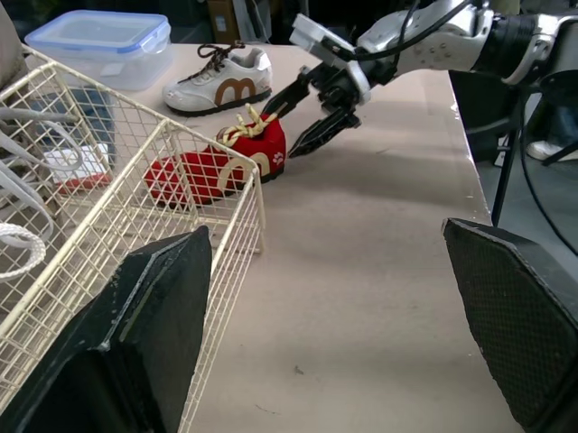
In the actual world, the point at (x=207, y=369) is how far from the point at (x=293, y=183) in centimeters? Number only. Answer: 22.0
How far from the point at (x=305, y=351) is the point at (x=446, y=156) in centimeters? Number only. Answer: 29.2
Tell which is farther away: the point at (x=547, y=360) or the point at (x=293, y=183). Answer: point at (x=293, y=183)
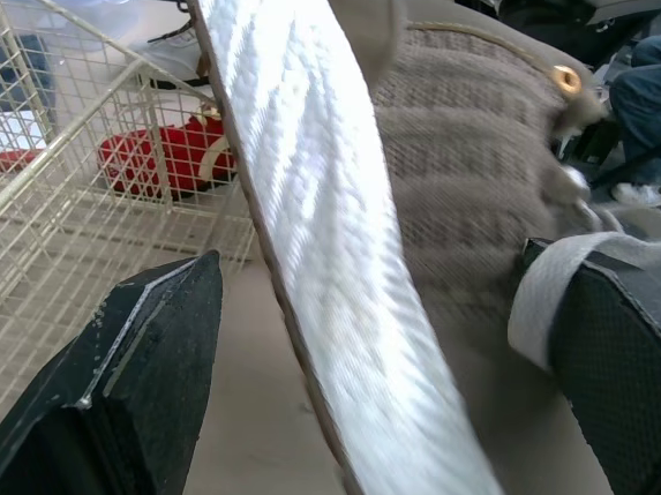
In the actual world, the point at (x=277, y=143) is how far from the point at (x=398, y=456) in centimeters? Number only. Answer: 6.7
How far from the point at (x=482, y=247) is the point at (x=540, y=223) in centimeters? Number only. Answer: 1.6
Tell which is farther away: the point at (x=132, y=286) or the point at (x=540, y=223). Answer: point at (x=540, y=223)
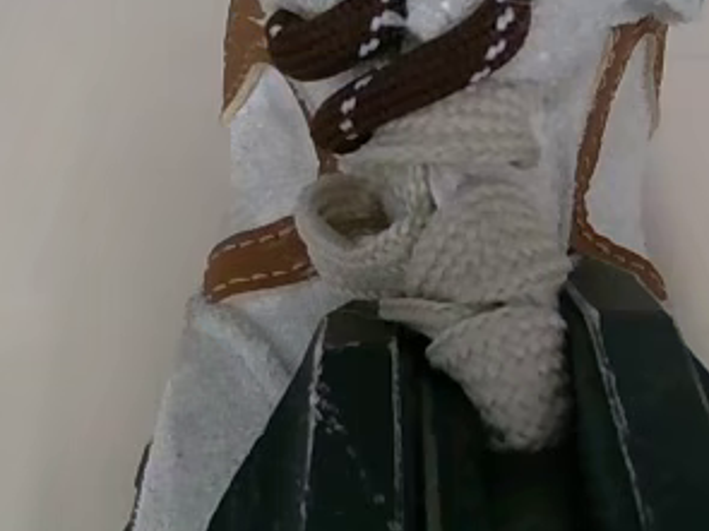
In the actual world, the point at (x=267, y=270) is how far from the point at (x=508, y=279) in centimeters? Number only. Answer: 3.1
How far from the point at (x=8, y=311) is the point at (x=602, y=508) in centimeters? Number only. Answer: 13.6
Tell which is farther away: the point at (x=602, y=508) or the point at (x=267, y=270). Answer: point at (x=267, y=270)
